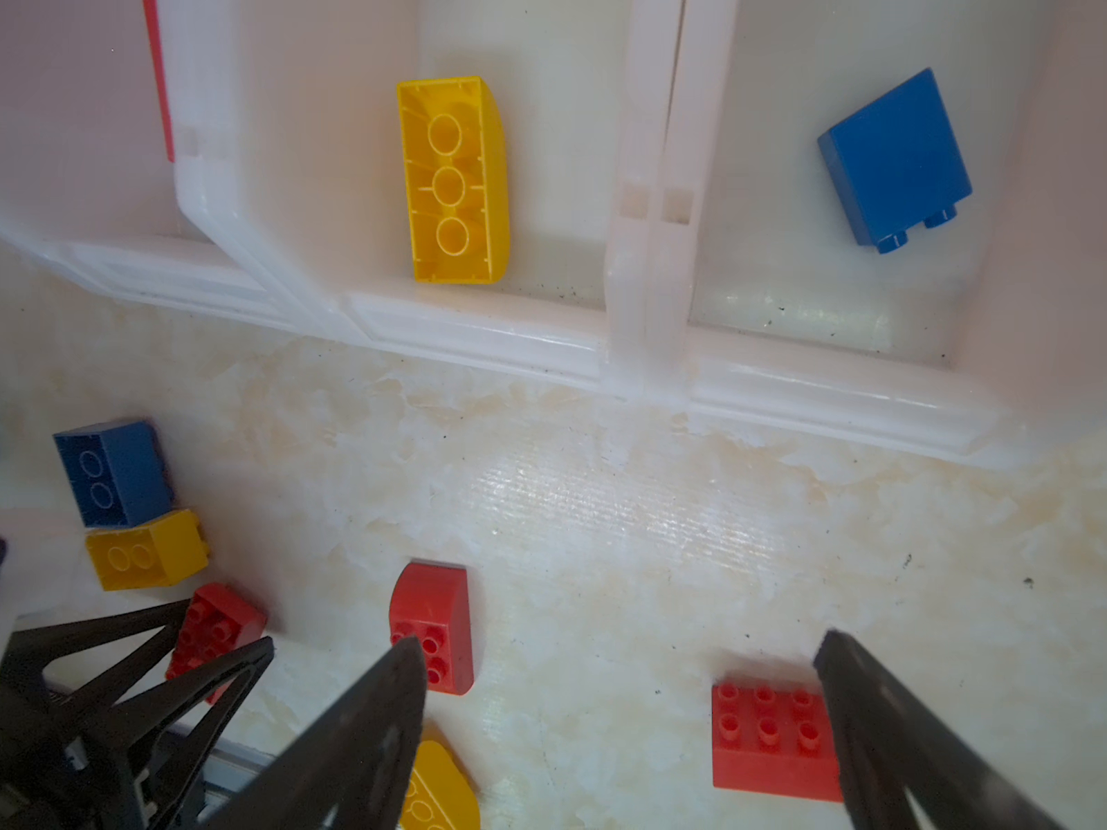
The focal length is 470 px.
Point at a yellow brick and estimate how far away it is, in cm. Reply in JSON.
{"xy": [152, 555], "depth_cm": 23.9}
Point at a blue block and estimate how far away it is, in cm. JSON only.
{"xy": [890, 151], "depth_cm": 14.7}
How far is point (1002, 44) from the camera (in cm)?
15.0
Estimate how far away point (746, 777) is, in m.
0.194
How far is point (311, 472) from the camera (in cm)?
23.8
